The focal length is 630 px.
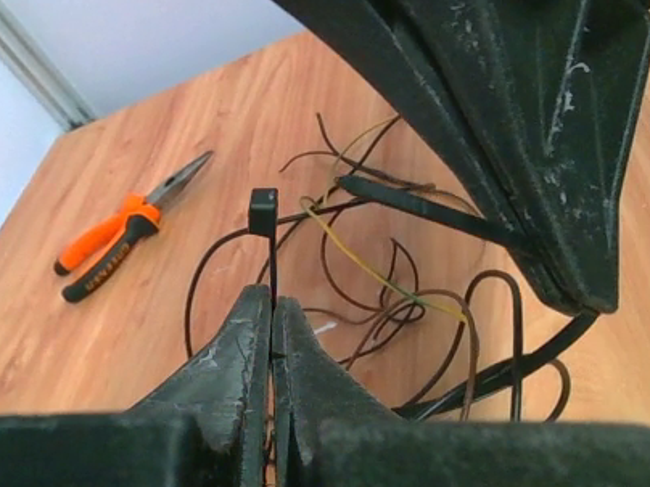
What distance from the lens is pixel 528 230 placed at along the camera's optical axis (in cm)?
14.5

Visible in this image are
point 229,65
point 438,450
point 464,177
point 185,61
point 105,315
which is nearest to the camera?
point 438,450

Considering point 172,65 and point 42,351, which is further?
point 172,65

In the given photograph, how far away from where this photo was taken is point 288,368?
9.7cm

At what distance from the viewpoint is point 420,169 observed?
1.290 ft

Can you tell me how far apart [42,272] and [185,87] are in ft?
0.826

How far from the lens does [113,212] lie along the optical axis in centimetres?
54.5

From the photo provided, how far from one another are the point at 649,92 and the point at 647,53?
0.211 metres

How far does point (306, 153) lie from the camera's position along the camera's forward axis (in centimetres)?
46.4

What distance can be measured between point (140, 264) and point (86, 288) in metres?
0.045

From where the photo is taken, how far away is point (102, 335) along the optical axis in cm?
43.0

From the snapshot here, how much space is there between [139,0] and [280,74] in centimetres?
23.3

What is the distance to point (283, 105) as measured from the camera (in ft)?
1.745

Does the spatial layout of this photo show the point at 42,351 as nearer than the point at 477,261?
No

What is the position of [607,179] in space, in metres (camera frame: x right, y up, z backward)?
(0.068, 0.016, -0.156)

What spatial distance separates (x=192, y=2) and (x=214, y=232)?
1.154 feet

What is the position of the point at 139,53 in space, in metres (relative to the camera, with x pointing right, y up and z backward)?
(-0.224, 0.229, -0.736)

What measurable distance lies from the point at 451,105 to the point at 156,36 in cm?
64.5

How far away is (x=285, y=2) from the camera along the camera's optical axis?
6.04 inches

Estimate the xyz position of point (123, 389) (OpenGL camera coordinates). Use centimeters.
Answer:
(-12.5, -9.1, -38.1)

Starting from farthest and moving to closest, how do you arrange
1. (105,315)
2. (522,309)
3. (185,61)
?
(185,61) → (105,315) → (522,309)

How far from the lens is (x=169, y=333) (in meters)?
0.397

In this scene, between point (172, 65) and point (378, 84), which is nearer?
point (378, 84)
